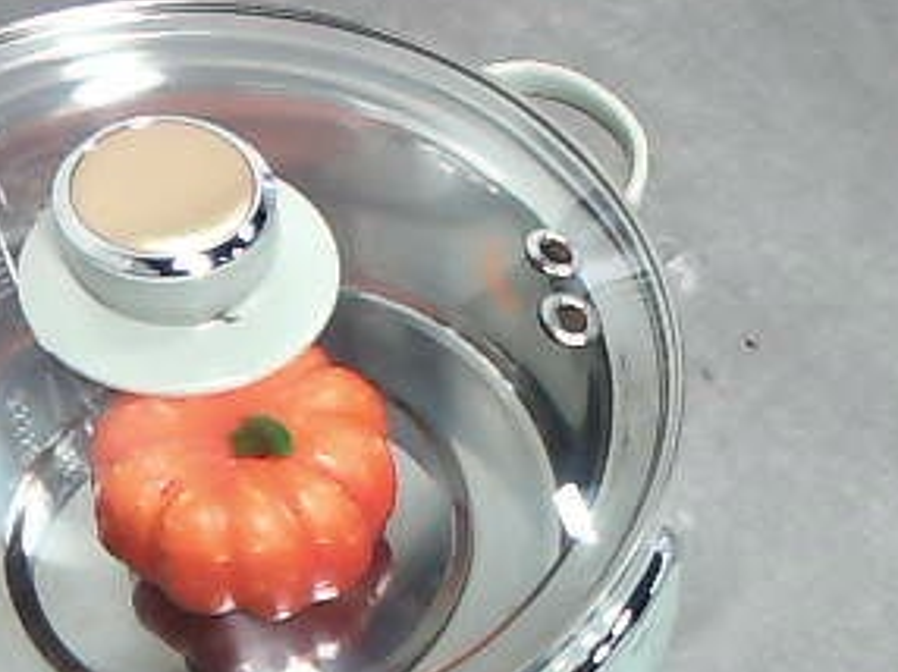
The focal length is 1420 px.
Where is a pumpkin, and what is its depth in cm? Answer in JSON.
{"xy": [243, 497], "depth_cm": 37.1}
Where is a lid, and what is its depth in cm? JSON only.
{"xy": [95, 183], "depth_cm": 31.2}
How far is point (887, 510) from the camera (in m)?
0.526
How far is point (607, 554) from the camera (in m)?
0.353
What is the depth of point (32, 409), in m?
0.441
